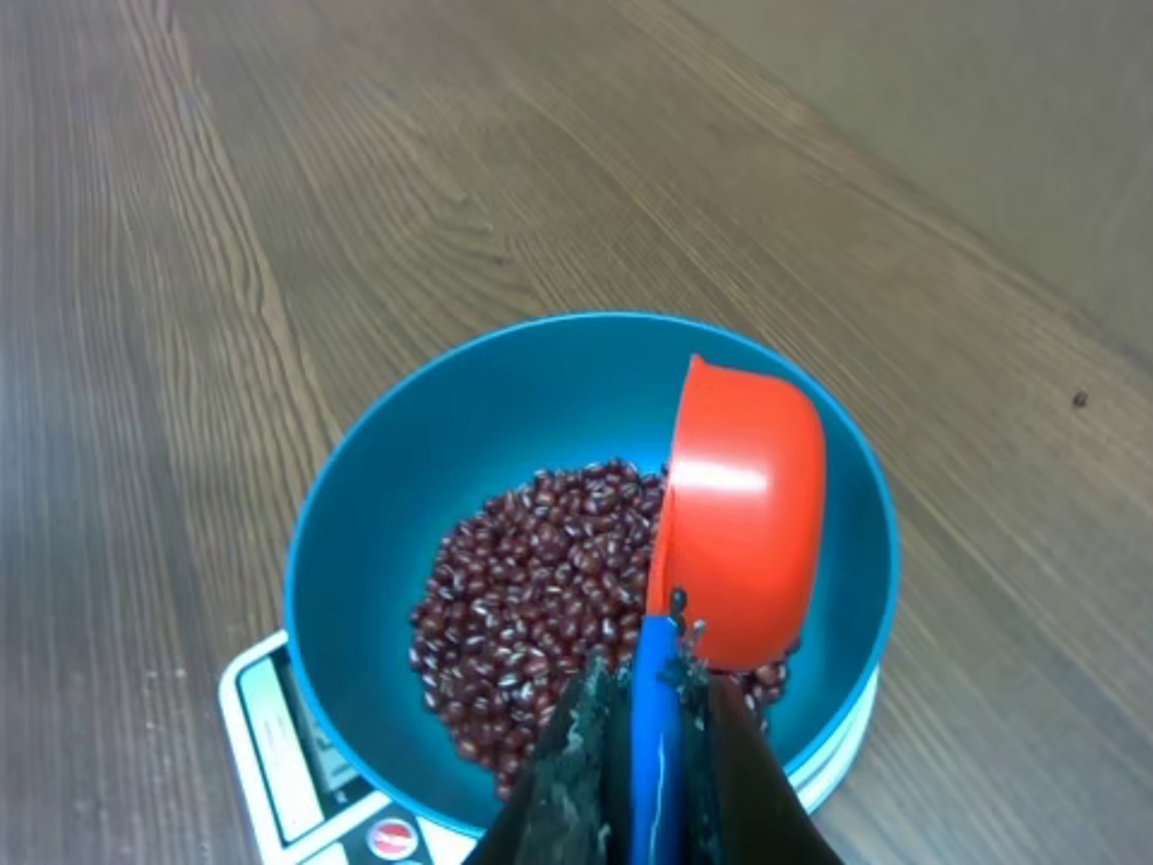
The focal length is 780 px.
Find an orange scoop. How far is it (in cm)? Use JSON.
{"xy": [741, 525], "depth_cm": 13.6}
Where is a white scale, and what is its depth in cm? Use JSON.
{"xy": [330, 820], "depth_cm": 24.8}
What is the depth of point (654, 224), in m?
0.47
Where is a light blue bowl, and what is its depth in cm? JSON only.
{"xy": [553, 395], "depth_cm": 28.5}
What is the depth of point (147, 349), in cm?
40.4
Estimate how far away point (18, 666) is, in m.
0.30
